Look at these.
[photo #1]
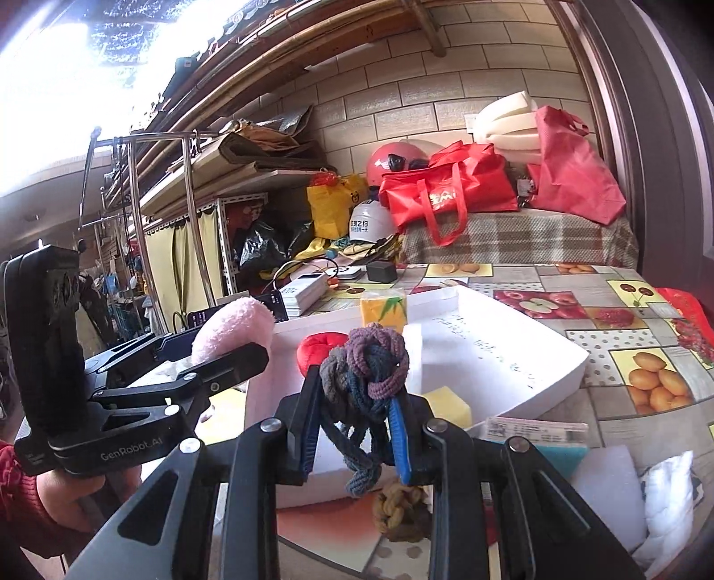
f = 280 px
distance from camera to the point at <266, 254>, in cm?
107.1 centimeters
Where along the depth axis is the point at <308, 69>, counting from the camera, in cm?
102.9 centimeters
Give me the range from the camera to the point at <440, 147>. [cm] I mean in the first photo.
83.5 centimeters
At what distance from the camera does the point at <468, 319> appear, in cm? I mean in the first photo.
37.7 centimeters
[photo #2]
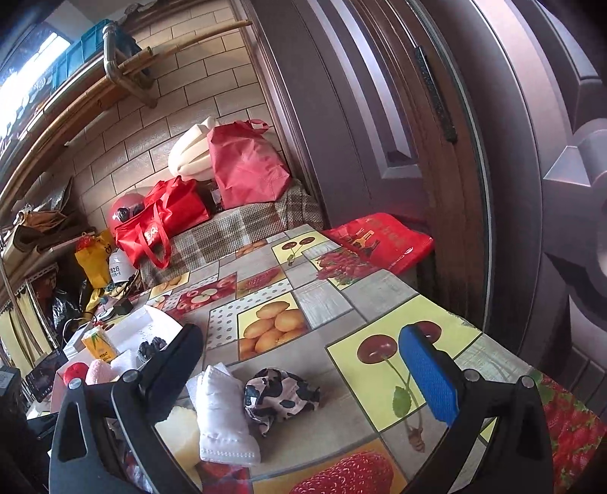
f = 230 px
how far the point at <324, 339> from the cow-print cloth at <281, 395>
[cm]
10.3 centimeters
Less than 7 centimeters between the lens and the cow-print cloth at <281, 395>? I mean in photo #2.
nope
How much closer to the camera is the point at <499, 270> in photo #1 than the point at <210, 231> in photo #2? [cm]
23.6 centimeters
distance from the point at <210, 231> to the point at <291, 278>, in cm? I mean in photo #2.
49.4 centimeters
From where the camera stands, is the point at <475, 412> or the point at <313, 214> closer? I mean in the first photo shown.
the point at <475, 412>
